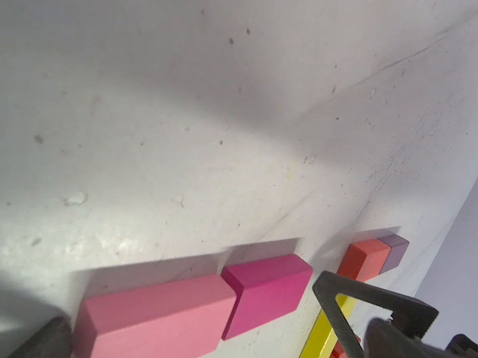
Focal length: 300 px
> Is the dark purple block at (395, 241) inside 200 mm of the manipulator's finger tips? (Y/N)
N
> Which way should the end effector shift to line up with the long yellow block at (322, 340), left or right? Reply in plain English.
With respect to the fingers, the long yellow block at (322, 340) is located on the right.
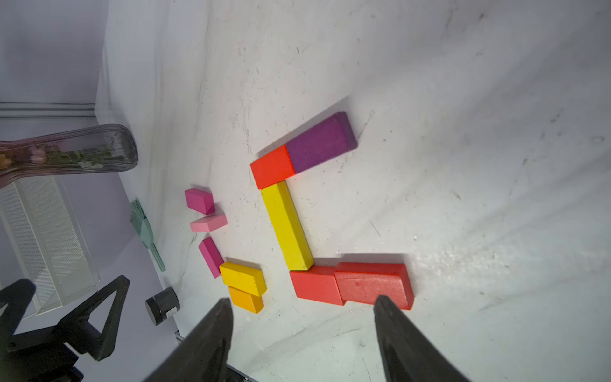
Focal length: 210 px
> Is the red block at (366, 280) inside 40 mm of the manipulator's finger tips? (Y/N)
N
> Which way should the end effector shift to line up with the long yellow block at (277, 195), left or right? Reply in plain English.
With respect to the fingers, the long yellow block at (277, 195) is located on the left.
